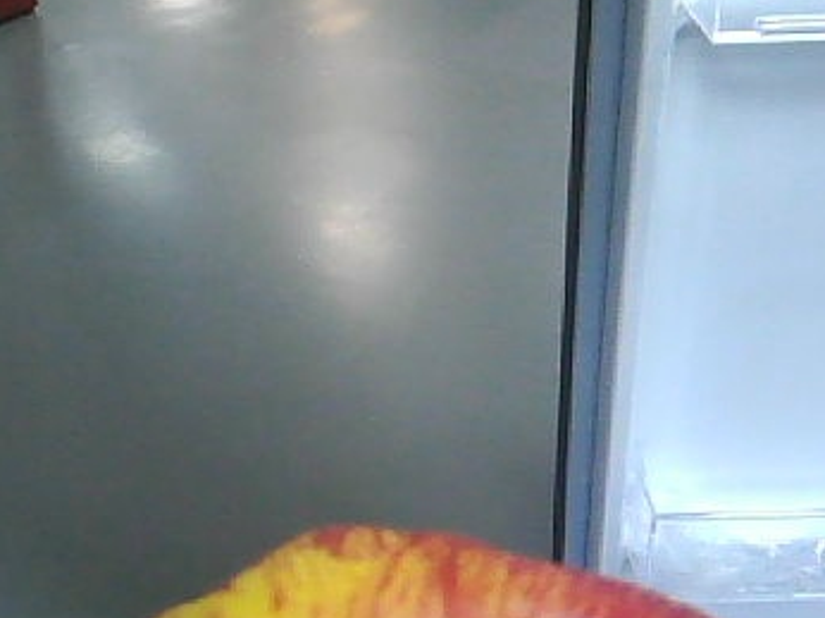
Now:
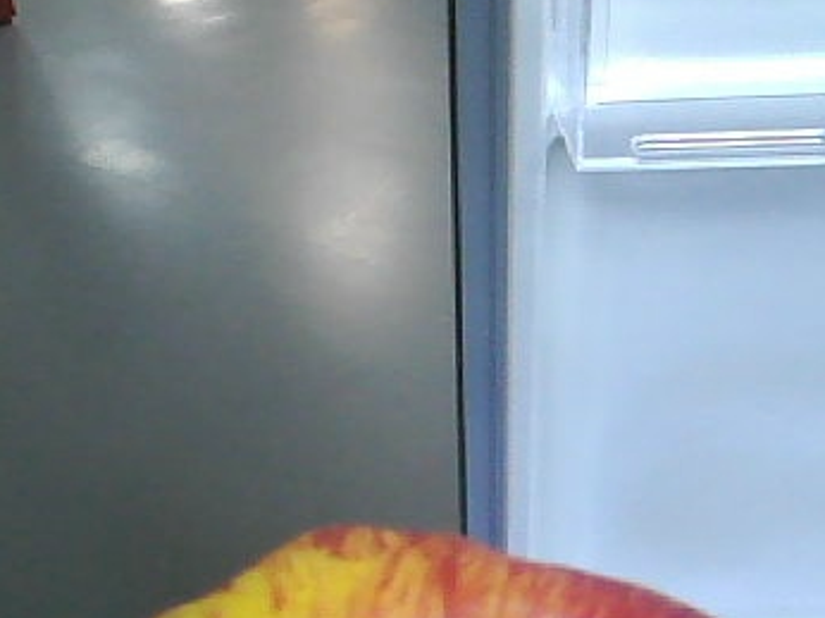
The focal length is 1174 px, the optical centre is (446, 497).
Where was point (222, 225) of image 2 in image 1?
[249, 202]
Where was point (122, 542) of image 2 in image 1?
[172, 495]
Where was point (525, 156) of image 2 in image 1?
[657, 41]
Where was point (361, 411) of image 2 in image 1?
[393, 373]
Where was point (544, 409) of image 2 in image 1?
[652, 279]
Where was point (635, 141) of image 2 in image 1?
[758, 21]
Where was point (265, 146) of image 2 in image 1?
[286, 128]
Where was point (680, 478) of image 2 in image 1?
[764, 348]
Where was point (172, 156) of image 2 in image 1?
[191, 136]
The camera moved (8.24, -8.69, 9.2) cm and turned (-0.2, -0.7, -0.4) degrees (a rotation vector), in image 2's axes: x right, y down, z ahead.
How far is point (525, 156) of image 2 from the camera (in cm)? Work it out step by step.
Match in image 1: (657, 41)
Lens distortion: small
Corrected for the turn = (657, 41) rotated by (0.2, 0.7, 0.4) degrees = (675, 37)
Shift in x = 675 - 525 = 150 px
Pixels from centre = 675 - 446 = 229 px
Depth = (focal length * move right - pixels from centre * move ahead) / shift = (1174 * 8.24 - 229 * 9.2) / 150 = (9673.76 - 2106.8) / 150 = 7566.96 / 150 = 50.4 cm
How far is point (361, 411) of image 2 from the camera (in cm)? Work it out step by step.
Match in image 1: (393, 373)
Lens distortion: small
Corrected for the turn = (393, 373) rotated by (0.2, 0.7, 0.4) degrees = (408, 369)
Shift in x = 408 - 361 = 47 px
Pixels from centre = 408 - 446 = -38 px
Depth = (focal length * move right - pixels from centre * move ahead) / shift = (1174 * 8.24 - (-38) * 9.2) / 47 = (9673.76 - (-349.6)) / 47 = 10023.36 / 47 = 213.3 cm
